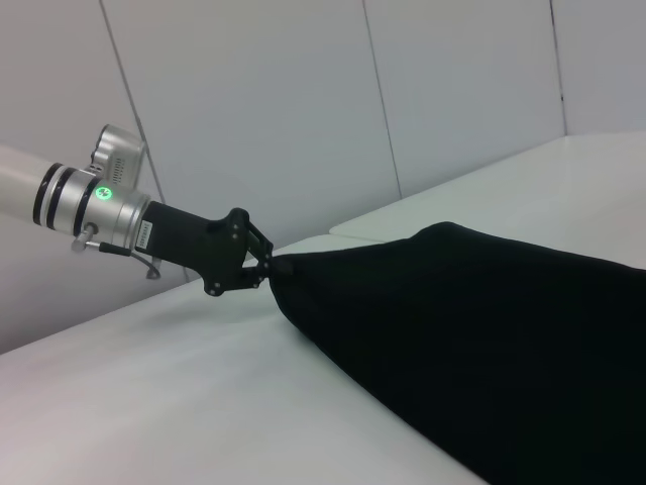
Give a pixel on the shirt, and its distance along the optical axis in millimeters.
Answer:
(485,344), 452 millimeters

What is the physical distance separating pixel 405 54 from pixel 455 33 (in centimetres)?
11.3

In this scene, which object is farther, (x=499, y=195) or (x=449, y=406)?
(x=499, y=195)

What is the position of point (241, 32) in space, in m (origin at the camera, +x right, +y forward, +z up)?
(-0.128, 0.898, 0.308)

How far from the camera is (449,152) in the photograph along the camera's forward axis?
3.607 feet

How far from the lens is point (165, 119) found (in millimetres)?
861

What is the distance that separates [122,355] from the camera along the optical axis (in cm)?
63.4

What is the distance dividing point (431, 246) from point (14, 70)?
558 mm

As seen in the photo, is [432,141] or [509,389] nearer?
[509,389]

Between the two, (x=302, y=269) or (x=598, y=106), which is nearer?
(x=302, y=269)

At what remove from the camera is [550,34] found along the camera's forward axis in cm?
117.2

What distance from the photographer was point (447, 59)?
3.516ft

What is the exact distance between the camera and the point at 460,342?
461 millimetres

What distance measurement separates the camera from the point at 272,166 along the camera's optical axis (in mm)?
942

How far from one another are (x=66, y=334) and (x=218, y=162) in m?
0.319

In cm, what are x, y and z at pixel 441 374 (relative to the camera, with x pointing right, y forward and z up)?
(7.8, 42.5, -9.1)

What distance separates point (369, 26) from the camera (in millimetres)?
994

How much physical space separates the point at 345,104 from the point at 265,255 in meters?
0.454
